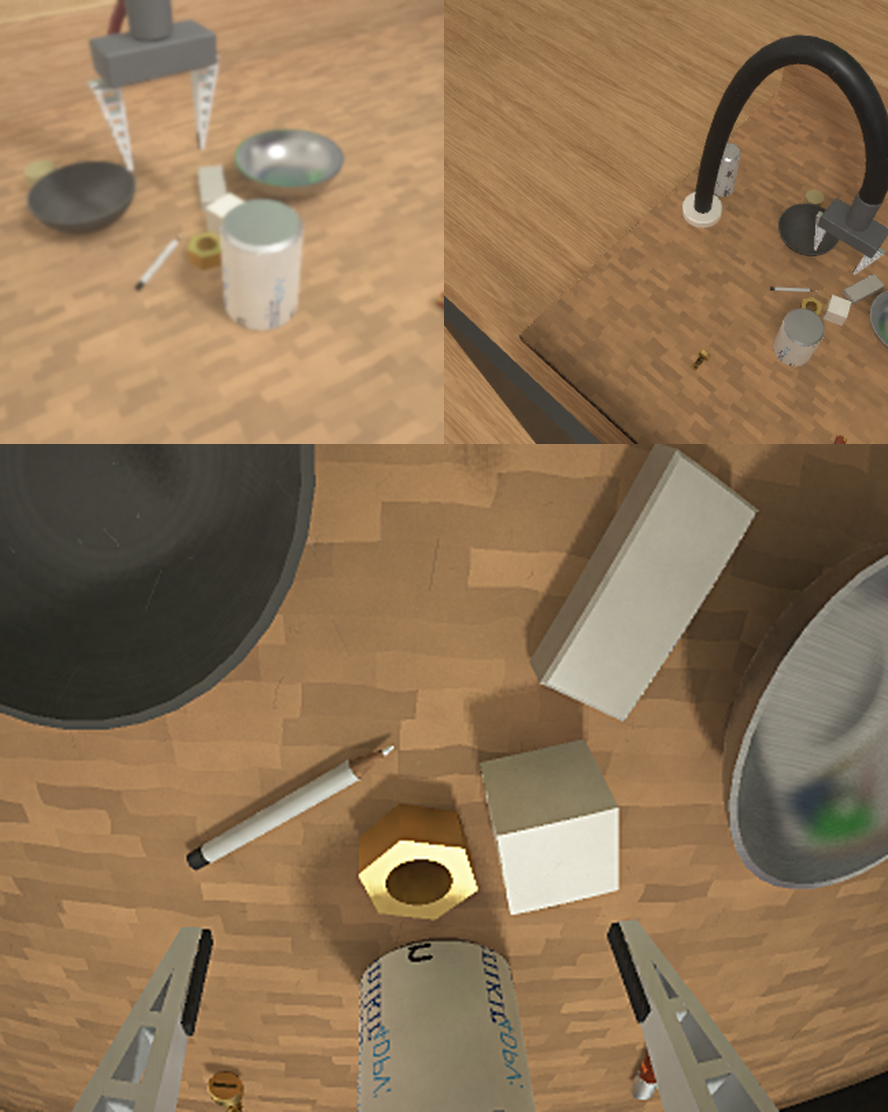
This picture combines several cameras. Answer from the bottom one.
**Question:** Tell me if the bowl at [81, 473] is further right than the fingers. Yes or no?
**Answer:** No.

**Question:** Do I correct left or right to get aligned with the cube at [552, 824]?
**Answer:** Right.

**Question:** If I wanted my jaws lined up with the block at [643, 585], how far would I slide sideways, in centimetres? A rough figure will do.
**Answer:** Right 7 cm.

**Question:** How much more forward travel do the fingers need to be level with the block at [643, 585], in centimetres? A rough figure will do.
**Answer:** 8 cm.

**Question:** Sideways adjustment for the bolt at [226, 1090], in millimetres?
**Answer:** Left 101 mm.

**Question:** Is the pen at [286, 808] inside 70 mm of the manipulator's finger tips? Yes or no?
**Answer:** No.

